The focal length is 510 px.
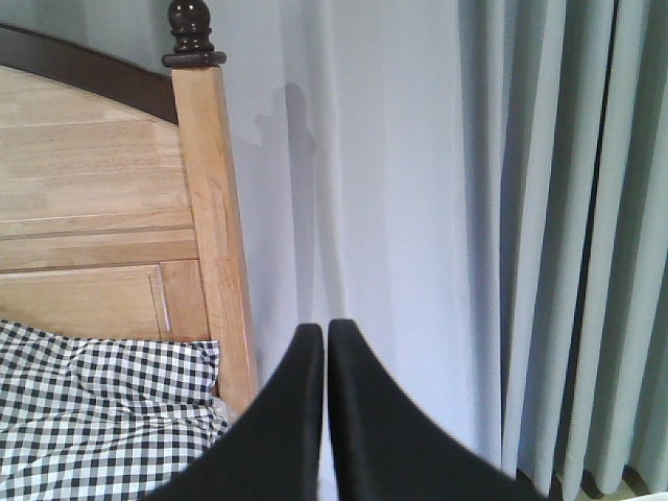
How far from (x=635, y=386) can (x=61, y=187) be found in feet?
3.927

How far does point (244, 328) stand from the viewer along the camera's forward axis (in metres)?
0.865

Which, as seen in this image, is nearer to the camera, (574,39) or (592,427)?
(574,39)

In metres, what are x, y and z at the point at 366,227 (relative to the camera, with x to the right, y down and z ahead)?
(0.077, -0.003, 0.912)

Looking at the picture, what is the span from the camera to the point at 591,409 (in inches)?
44.50

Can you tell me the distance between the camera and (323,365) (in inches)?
3.79

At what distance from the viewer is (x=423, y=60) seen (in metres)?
0.858

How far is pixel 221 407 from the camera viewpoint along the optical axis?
878 millimetres

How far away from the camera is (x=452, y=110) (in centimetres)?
87.4

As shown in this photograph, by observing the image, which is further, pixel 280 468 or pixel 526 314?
pixel 526 314

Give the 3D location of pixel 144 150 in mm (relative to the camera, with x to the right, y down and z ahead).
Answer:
(-271, -119, 788)

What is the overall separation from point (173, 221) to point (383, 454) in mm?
787

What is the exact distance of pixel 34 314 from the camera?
33.96 inches

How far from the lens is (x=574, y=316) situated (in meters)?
1.079

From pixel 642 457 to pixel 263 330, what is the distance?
37.83 inches

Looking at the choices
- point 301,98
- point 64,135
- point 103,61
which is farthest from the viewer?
point 301,98

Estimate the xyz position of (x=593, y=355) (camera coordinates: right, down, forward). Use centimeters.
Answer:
(55.8, 26.2, 108.3)

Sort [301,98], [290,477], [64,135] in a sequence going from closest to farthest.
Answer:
1. [290,477]
2. [64,135]
3. [301,98]

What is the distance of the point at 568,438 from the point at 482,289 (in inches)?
16.62

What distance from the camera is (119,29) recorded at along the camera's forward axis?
2.674 ft

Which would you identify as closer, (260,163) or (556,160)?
(260,163)

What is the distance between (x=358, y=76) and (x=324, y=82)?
0.191 ft

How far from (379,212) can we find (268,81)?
29.6cm
